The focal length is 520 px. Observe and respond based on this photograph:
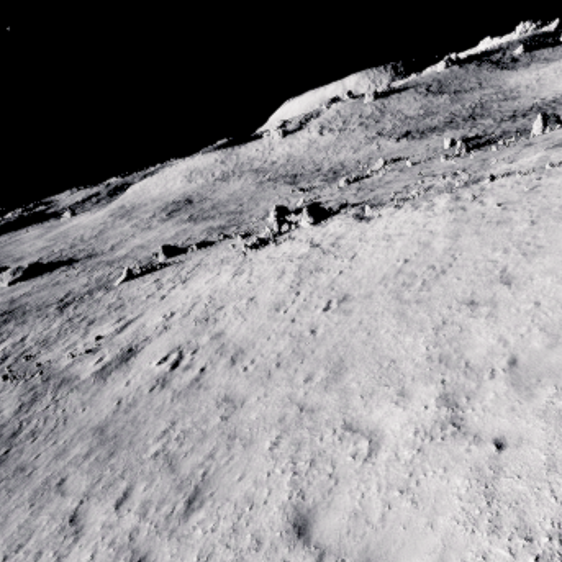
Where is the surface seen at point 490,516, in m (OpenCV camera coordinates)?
(2.53, 2.86, 6.11)

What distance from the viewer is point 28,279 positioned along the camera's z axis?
225ft

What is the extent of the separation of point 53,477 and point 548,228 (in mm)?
13360

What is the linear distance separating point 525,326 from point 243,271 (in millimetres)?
17827

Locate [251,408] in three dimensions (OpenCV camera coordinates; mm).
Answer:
(-656, 2873, 11475)

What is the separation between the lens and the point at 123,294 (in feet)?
120

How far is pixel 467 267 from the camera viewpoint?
43.2ft

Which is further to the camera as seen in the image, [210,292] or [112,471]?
[210,292]

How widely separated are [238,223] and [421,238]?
38.4m

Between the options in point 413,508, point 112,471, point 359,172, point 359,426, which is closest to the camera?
point 413,508

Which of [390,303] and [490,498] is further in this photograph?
[390,303]

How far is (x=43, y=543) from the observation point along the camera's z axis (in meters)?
9.77

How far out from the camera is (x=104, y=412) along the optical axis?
1504cm

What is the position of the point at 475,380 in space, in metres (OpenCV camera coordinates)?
(3.27, 1.70, 8.68)

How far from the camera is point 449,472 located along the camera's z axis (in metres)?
7.07

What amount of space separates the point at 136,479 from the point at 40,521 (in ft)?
7.22

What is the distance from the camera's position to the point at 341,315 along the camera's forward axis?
47.1 feet

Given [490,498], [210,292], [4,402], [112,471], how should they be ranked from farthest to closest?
[210,292] → [4,402] → [112,471] → [490,498]

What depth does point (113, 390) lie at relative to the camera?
1649 cm

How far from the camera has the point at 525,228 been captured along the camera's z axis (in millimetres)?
13541

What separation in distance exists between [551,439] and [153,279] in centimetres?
3406

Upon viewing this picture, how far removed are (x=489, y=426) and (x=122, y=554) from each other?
20.7 feet

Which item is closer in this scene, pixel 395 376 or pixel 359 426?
pixel 359 426
